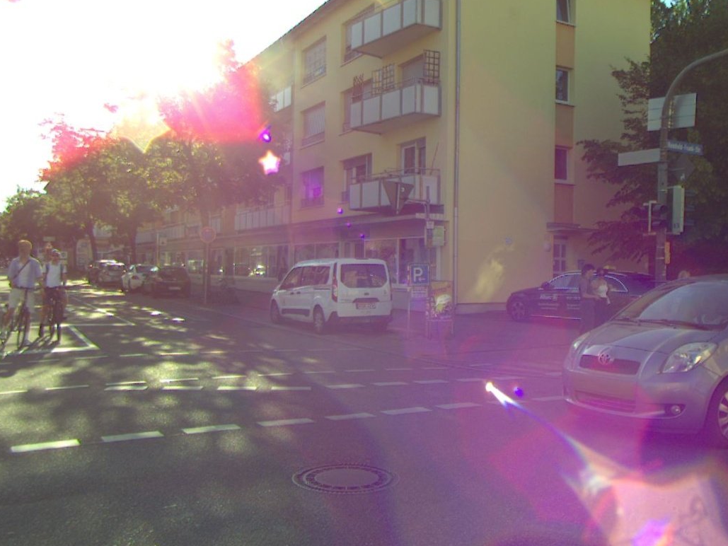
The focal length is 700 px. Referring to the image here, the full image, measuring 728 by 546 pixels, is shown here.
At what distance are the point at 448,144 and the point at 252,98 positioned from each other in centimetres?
781

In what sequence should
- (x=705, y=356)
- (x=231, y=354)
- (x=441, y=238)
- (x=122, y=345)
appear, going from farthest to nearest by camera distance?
(x=441, y=238) → (x=122, y=345) → (x=231, y=354) → (x=705, y=356)

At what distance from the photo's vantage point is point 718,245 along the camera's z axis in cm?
2072

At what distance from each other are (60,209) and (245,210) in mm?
26506

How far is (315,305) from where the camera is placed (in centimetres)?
1692

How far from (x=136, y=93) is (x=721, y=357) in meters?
24.0

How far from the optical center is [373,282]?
55.3 ft

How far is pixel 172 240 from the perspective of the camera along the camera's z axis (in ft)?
178

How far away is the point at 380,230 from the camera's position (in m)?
25.5

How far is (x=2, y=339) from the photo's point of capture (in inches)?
510

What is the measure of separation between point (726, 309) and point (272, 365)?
6.00 m

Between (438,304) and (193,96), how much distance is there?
1399 centimetres

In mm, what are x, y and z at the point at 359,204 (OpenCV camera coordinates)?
(-162, -2595, 27080)

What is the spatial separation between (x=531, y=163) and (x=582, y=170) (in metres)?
1.82

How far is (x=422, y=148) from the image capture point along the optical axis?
23015 millimetres

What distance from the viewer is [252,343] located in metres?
12.8

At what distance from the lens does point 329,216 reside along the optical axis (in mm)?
26916

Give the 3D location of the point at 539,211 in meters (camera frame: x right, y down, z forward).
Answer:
(6.13, -2.09, 24.05)

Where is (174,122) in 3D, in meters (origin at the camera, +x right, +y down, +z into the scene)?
(-7.62, -5.82, 28.19)

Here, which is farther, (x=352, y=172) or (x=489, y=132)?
(x=352, y=172)

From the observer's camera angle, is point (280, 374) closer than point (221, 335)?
Yes

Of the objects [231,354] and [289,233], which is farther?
[289,233]

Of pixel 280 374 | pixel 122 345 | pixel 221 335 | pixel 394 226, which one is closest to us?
pixel 280 374
